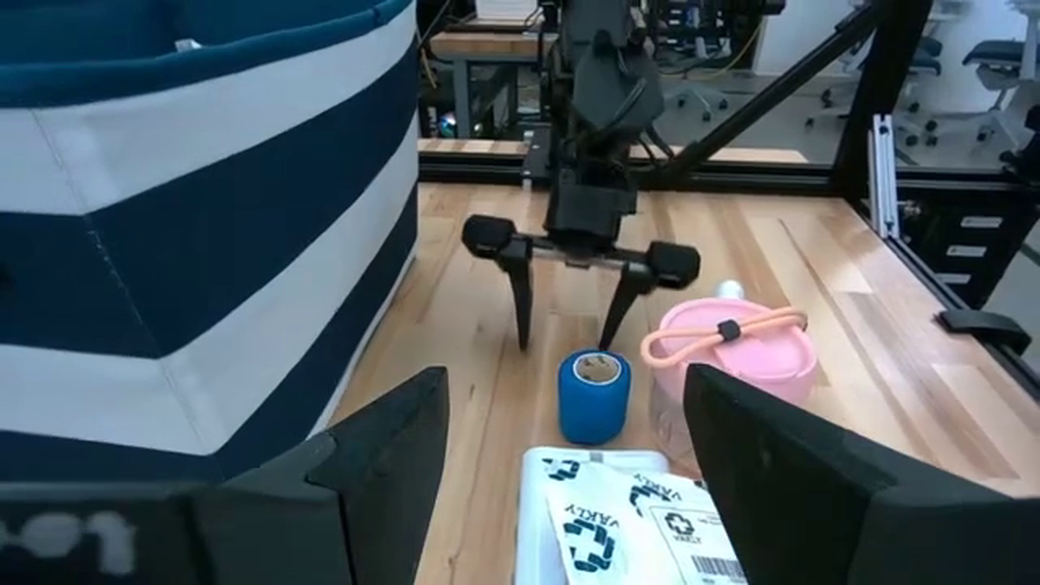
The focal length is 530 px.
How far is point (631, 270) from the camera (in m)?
0.421
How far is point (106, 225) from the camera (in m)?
0.168
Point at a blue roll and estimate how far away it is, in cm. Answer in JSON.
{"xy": [593, 379], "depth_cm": 34.7}
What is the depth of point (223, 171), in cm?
20.7
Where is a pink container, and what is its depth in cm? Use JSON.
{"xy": [771, 358], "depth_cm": 30.2}
